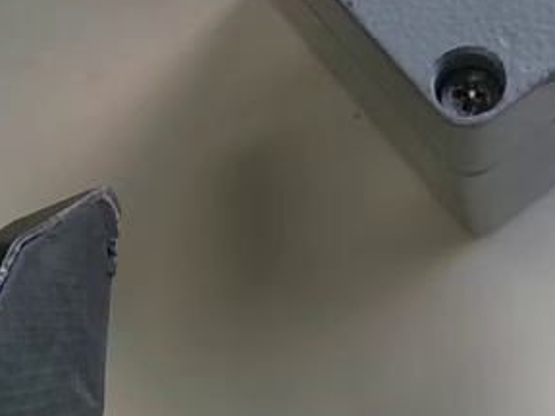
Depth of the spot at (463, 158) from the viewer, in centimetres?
9.0 centimetres

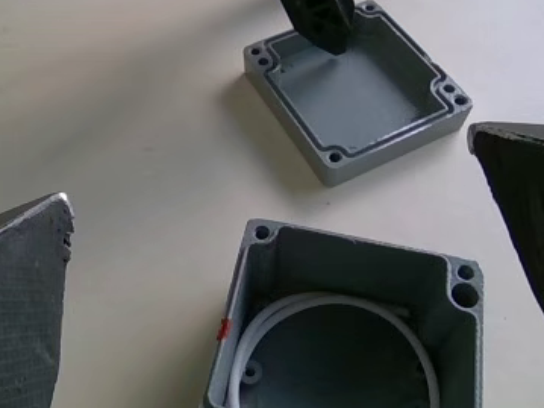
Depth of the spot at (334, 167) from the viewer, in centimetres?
23.6 centimetres

